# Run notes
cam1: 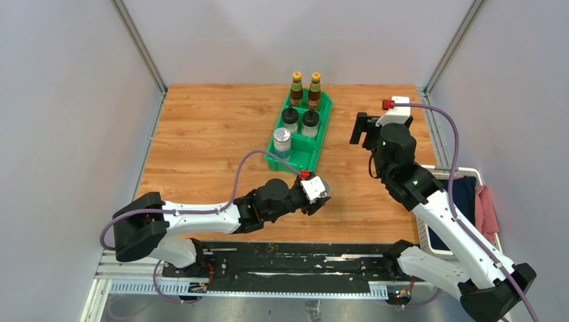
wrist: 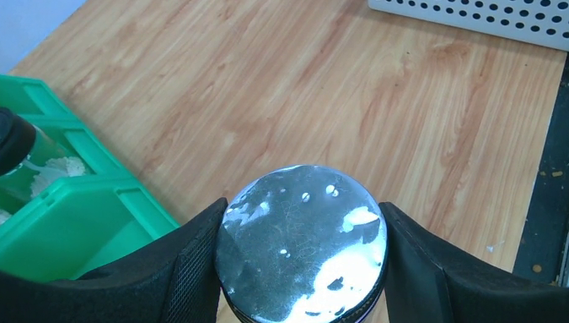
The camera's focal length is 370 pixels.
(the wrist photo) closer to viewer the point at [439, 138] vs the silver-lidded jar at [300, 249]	The silver-lidded jar at [300, 249].
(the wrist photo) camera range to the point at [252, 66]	0.46 metres.
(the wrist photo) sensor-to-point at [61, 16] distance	0.61 metres.
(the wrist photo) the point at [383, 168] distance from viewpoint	0.34 metres.
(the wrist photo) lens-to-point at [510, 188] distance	0.30 metres.
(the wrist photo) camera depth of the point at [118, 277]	0.07 metres.
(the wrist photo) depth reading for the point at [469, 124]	0.34 metres.
